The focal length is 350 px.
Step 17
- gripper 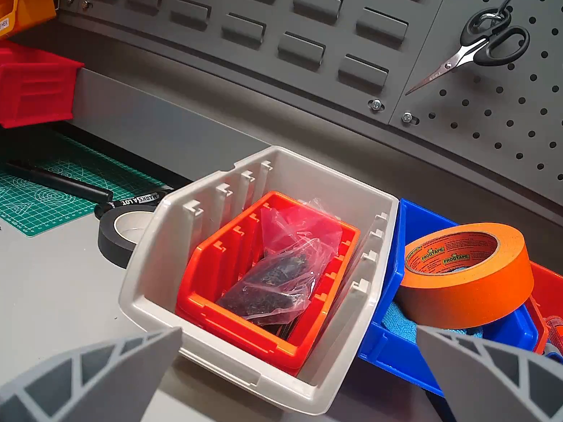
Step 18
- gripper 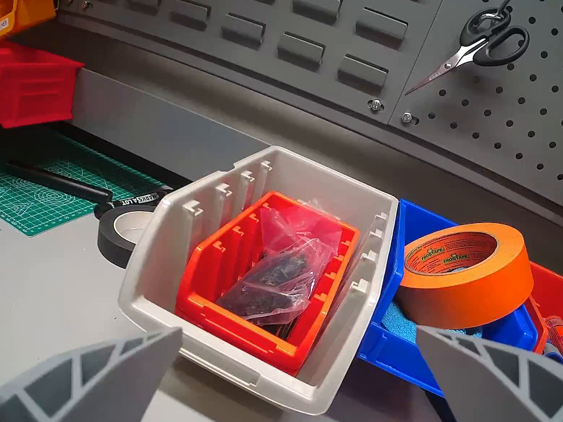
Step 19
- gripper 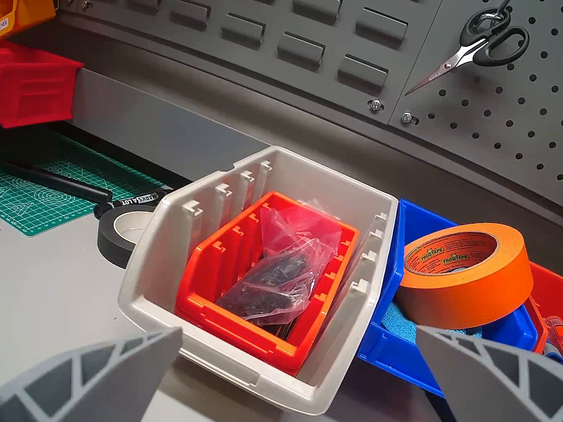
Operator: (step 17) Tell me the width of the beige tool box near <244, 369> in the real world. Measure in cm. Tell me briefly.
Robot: Something like 14.9 centimetres.
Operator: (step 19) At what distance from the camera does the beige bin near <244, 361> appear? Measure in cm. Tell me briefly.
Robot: 21.2 centimetres or so.
